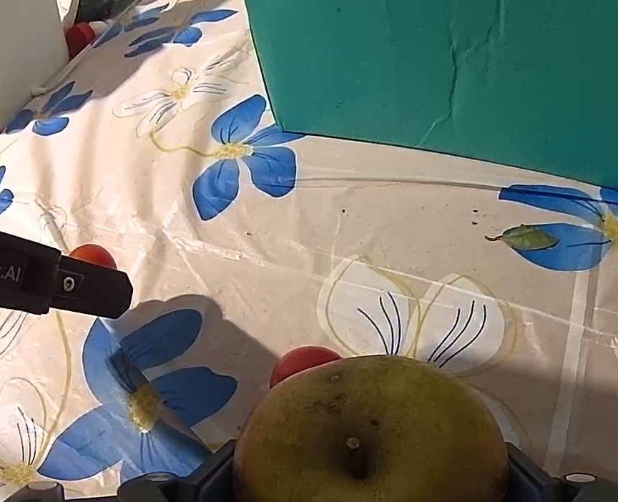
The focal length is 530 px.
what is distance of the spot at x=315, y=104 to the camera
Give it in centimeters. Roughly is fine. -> about 28 centimeters
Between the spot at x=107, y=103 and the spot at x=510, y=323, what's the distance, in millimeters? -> about 344 millimeters
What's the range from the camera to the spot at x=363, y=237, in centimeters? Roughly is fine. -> about 23 centimeters
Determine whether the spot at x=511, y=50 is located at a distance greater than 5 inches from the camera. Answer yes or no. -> yes
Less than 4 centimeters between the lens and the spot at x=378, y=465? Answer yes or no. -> no
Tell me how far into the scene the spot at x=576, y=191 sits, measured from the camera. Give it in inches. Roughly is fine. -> about 9 inches
